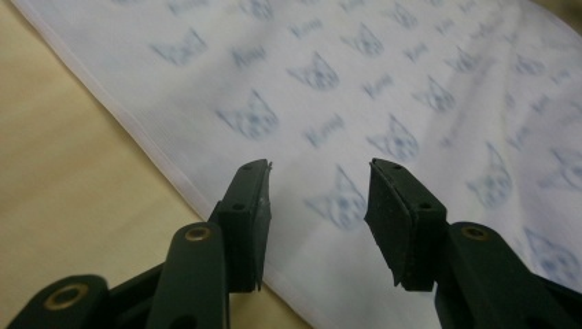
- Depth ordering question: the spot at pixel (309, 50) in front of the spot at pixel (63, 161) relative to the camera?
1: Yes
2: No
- 2
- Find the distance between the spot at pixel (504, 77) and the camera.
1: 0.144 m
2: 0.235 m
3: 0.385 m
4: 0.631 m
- 2
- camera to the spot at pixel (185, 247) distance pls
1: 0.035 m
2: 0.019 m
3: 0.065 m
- 3
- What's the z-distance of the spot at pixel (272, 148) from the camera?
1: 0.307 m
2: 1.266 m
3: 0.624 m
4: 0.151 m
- 4
